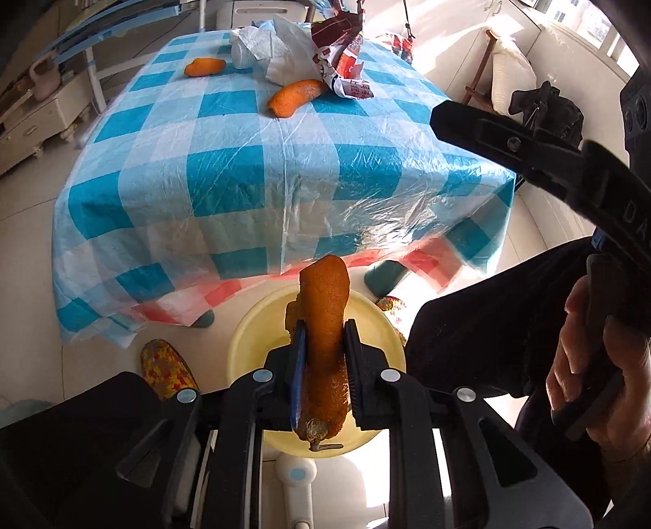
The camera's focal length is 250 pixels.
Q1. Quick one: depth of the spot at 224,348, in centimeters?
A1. About 48.8 centimeters.

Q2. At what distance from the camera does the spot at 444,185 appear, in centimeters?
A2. It's 21.5 centimeters away.

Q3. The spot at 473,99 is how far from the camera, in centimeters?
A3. Its depth is about 98.4 centimeters.

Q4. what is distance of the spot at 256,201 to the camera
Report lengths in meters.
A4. About 0.177 meters from the camera.

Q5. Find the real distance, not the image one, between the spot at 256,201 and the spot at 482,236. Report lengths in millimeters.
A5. The distance is about 315 millimeters.

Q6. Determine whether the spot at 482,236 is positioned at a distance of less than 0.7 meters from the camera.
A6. yes

